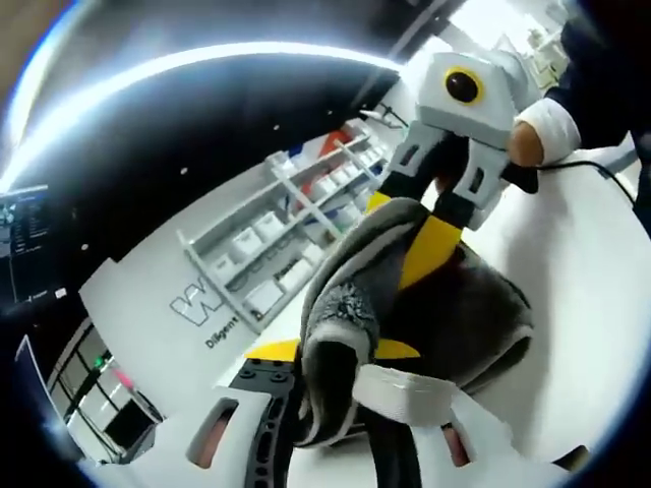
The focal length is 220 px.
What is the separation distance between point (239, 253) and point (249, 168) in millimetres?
1846

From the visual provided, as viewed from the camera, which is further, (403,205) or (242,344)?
(242,344)

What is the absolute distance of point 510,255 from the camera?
146 millimetres

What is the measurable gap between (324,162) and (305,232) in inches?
49.77

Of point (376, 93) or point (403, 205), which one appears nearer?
point (403, 205)

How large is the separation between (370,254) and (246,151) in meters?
3.434

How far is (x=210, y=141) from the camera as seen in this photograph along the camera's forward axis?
219.1 centimetres

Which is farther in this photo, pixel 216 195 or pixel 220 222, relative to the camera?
pixel 216 195

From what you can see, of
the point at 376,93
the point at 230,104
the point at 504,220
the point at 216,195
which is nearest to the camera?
the point at 504,220

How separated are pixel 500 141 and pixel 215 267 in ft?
7.910

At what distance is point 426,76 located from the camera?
11.4cm

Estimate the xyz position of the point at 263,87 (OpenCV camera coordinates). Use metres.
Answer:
(-0.849, -2.027, 2.179)

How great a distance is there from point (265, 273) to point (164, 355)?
5.829 ft

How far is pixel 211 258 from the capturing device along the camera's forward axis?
249.0 cm

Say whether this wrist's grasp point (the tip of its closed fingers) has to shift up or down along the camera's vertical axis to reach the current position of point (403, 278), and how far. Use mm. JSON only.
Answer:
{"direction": "up", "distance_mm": 31}

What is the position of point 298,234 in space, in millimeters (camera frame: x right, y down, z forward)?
(-469, -145, 3273)

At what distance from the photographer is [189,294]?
2.208 m

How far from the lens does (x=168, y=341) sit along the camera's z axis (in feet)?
5.988

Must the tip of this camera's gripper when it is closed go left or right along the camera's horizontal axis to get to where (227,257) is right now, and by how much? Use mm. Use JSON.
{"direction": "left", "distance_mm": 1117}

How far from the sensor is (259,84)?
2.085 meters

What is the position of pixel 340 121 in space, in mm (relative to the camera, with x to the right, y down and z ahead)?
(262, -2938, 4600)

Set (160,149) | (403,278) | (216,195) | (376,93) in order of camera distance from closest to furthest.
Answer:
(403,278)
(160,149)
(216,195)
(376,93)

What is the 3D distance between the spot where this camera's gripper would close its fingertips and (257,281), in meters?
2.790

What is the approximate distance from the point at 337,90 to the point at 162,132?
3280mm

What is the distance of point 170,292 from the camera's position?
6.840ft

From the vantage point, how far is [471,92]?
0.093 meters

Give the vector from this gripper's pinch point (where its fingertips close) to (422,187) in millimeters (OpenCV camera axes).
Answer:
(71, -92, 20)
